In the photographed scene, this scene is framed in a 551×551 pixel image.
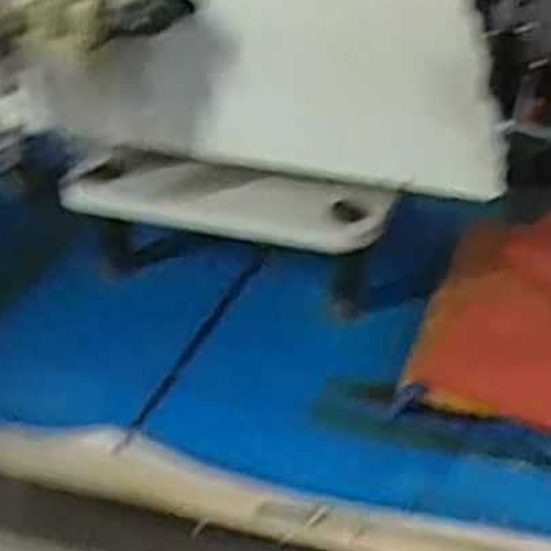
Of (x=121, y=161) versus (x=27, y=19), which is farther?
(x=121, y=161)

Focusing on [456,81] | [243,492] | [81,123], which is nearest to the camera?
[456,81]

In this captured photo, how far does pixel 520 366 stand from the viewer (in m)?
0.494

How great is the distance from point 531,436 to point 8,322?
0.330 metres

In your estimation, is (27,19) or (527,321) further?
(527,321)

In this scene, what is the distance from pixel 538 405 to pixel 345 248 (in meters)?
0.134

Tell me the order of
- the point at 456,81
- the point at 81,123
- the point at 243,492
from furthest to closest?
1. the point at 81,123
2. the point at 243,492
3. the point at 456,81

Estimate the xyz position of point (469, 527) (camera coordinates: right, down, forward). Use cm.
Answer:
(9.1, 11.8, 43.7)

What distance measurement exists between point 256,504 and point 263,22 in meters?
0.238

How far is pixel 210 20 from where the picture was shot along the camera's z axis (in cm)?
46.9

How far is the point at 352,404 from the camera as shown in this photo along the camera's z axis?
487mm

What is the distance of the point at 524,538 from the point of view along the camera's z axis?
0.430 meters

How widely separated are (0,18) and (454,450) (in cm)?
30.1

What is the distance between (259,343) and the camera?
20.90 inches

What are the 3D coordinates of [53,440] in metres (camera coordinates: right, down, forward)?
(-0.113, 0.084, 0.501)

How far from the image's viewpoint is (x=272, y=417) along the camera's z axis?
494mm

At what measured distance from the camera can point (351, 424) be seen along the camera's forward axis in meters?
0.480

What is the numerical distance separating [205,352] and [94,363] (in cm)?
11.1

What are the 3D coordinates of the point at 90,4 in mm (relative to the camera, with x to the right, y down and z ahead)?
(-87, -129, 451)

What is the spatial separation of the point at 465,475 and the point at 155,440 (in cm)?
15.5

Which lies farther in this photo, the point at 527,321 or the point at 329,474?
the point at 527,321

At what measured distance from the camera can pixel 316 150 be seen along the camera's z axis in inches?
19.54

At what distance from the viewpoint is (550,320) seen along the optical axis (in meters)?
0.517
